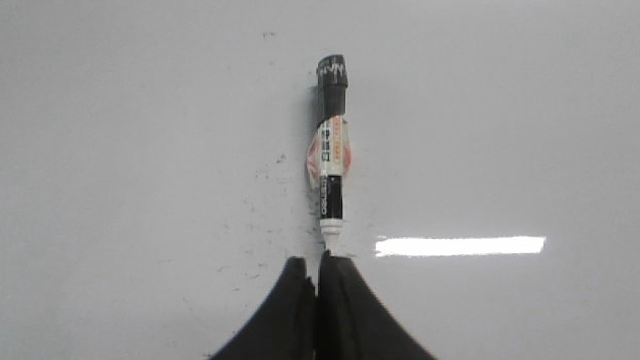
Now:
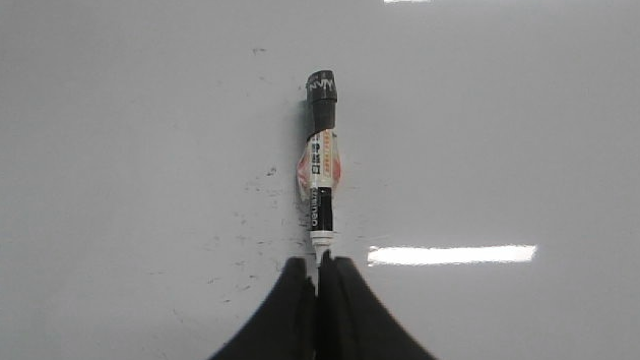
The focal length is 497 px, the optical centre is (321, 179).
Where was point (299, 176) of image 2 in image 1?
[308, 163]
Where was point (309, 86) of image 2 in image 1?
[319, 71]
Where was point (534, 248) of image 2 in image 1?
[544, 240]
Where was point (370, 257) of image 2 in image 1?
[379, 247]
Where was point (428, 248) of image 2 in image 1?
[437, 238]
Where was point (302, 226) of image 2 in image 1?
[311, 214]
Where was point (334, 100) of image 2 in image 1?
[345, 85]
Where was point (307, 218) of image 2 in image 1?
[316, 206]
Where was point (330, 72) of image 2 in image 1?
[341, 57]
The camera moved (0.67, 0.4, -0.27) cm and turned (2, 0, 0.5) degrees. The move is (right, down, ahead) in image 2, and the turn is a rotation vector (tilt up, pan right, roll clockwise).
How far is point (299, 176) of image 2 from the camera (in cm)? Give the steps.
In image 1: (308, 163)
Lens distortion: small
With the camera's turn undone = (308, 163) rotated by (-2, 0, -0.5) degrees = (308, 180)
Shift in x = 308 - 299 = 9 px, too small to triangulate
Depth by eye ≈ 33.5 cm
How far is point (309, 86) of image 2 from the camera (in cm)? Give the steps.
In image 1: (319, 71)
Lens distortion: small
With the camera's turn undone = (319, 71) rotated by (-2, 0, -0.5) degrees = (318, 89)
Shift in x = 318 - 309 = 9 px, too small to triangulate
Depth by eye ≈ 33.3 cm
